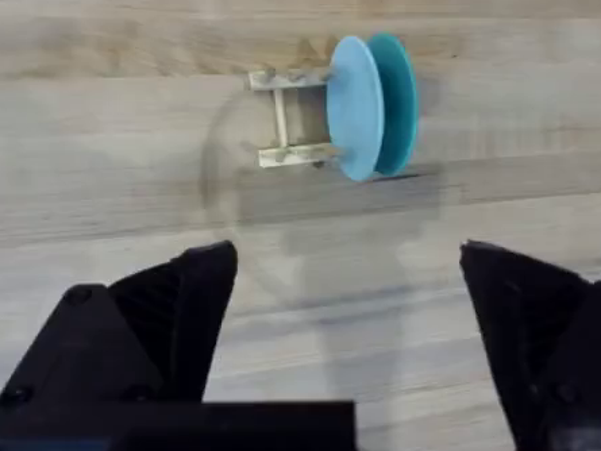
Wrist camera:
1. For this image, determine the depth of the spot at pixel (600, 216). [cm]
51.5 cm
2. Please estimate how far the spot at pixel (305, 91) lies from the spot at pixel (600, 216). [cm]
34.9 cm
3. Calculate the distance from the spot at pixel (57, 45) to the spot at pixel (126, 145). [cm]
9.4 cm
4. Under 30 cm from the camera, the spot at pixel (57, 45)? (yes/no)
no
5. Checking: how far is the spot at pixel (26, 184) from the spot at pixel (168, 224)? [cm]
11.7 cm
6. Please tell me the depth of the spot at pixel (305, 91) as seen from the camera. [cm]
44.9 cm
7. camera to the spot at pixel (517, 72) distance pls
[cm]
47.7 cm
